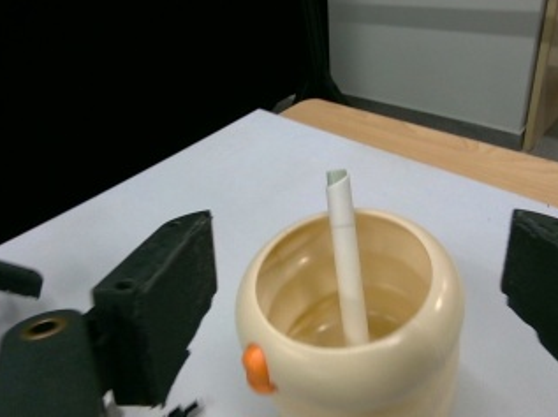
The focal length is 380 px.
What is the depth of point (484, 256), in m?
0.289
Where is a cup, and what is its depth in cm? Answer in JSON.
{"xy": [386, 377], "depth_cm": 13.8}
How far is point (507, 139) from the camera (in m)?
1.473
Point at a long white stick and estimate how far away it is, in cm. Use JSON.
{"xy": [340, 187], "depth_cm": 18.8}
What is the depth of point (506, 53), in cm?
130.1
